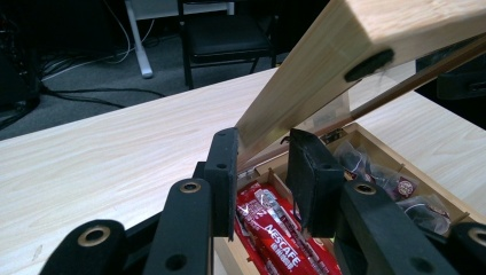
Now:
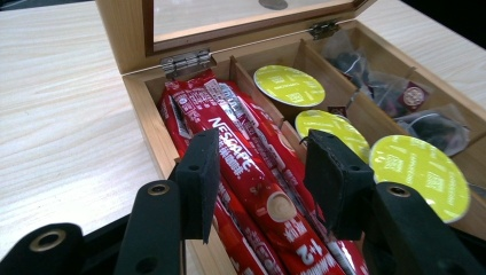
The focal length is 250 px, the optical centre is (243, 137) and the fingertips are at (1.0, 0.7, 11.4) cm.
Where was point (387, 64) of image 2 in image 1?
[383, 158]
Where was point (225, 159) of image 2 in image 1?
[280, 258]
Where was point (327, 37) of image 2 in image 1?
[335, 140]
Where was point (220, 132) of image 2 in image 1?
[274, 237]
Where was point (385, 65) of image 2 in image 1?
[382, 159]
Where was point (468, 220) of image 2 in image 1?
out of view
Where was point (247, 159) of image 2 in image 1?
[294, 257]
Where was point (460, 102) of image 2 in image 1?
[440, 194]
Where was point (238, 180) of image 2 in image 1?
[291, 273]
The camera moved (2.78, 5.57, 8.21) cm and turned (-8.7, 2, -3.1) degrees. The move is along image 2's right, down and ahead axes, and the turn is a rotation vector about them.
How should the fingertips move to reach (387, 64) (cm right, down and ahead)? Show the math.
In image 1: (383, 158)
Lens distortion: small
Without the rotation = (383, 158) rotated by (8.7, -2, 3.1) degrees = (371, 127)
Parallax in y = 127 − 64 = 63 px
Pixels from centre = 127 − 137 = -10 px
Depth = (focal length × move down − pixels from centre × move ahead) / parallax = (250 × 5.57 − (-10) × 8.21) / 63 = (1392.5 − (-82.1)) / 63 = 1474.6 / 63 = 23.4 cm
Right of the camera ≈ 13.8 cm
Down from the camera ≈ -6.9 cm
Offset = (right, down, depth) − fingertips = (13.8, -6.9, 23.4) − (1.0, 0.7, 11.4) = (12.8, -7.6, 12.0) cm
Would closing now pinch that exact spot? no
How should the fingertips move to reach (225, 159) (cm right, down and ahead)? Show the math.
In image 1: (280, 258)
Lens distortion: small
Without the rotation = (280, 258) rotated by (8.7, -2, 3.1) degrees = (264, 215)
Parallax in y = 215 − 159 = 56 px
Pixels from centre = 215 − 137 = 78 px
Depth = (focal length × move down − pixels from centre × move ahead) / parallax = (250 × 5.57 − 78 × 8.21) / 56 = (1392.5 − 640.38) / 56 = 752.12 / 56 = 13.4 cm
Right of the camera = (x − centre x) × depth / focal length = (225 − 243) × 13.4 / 250 = -1.0 cm
Down from the camera = (y − centre y) × depth / focal length = (159 − 137) × 13.4 / 250 = 1.2 cm
Offset = (right, down, depth) − fingertips = (-1.0, 1.2, 13.4) − (1.0, 0.7, 11.4) = (-2.0, 0.5, 2.0) cm
Would closing now pinch that exact spot? no
